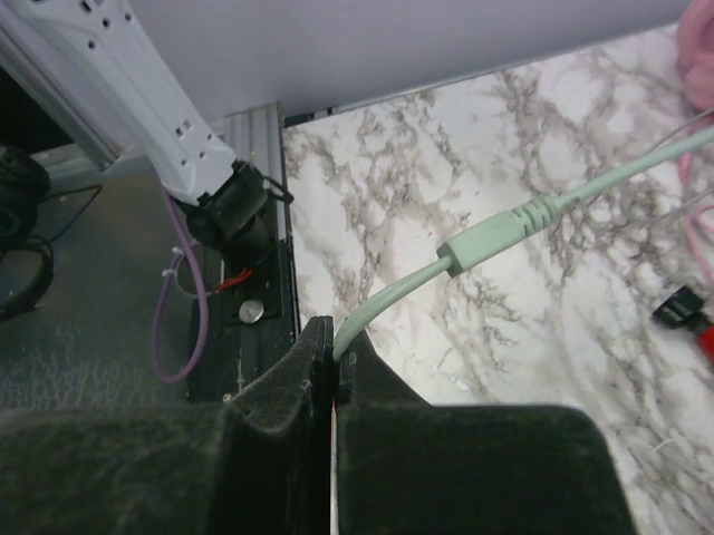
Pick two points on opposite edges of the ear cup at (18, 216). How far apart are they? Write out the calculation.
True size ≈ 7.0 cm
Opposite edges: (18, 190), (18, 237)
Size in pixels = 237 - 190 = 47 px
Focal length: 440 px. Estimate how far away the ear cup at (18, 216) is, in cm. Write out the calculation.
Distance = focal length · true size / size in pixels = 440 · 7.0 / 47 = 65.5 cm
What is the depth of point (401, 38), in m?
0.648
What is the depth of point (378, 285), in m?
0.500
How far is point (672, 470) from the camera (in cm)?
35.5
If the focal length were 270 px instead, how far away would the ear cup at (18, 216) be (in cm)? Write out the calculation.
Distance = focal length · true size / size in pixels = 270 · 7.0 / 47 = 40.2 cm
